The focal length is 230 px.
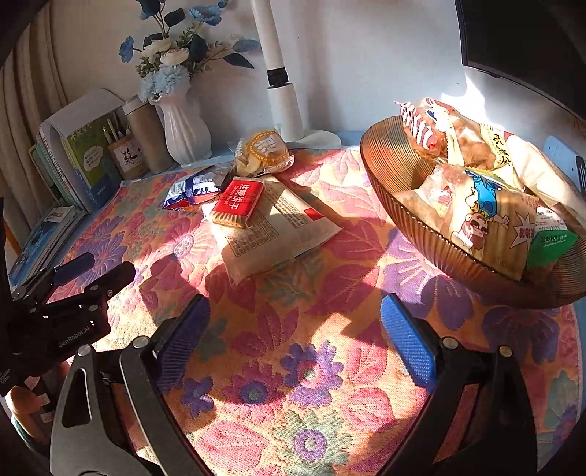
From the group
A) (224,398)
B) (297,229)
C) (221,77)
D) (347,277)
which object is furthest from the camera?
(221,77)

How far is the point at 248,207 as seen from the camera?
0.656 feet

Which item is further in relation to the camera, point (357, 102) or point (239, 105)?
point (239, 105)

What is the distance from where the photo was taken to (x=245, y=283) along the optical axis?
18.4 centimetres

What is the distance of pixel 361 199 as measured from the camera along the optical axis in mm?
236

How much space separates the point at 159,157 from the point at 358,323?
499 millimetres

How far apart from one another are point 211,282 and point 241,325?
55mm

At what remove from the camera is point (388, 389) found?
105 mm

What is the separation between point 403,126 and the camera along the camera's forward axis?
0.702 feet

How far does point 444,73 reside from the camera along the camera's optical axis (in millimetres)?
275

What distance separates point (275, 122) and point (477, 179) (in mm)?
331

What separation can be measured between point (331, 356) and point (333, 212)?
14.3cm

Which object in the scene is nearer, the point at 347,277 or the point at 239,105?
the point at 347,277

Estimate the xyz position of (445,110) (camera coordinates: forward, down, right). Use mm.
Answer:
(143, -110, 135)

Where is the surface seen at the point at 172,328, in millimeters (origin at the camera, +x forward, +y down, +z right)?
(78, 39, -50)

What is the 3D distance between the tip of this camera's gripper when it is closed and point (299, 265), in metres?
0.060

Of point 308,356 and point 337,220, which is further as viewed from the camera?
point 337,220

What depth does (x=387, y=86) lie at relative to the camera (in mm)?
333

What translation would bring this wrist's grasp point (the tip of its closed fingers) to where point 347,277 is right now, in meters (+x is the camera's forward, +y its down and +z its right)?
(0.042, -0.003, 0.041)

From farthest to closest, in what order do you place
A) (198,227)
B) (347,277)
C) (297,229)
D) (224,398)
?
(198,227) → (297,229) → (347,277) → (224,398)

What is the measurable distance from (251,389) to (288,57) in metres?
0.478

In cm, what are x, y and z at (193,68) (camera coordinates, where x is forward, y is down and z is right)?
(29.8, -30.2, -18.1)

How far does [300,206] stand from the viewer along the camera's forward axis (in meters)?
0.213

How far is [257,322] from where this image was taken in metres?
0.156

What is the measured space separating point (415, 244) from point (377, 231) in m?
0.078

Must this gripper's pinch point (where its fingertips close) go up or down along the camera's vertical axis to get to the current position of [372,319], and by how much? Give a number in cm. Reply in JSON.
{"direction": "down", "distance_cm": 2.2}

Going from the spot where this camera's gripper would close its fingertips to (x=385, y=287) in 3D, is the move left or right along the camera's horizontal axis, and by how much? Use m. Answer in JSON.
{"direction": "right", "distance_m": 0.069}
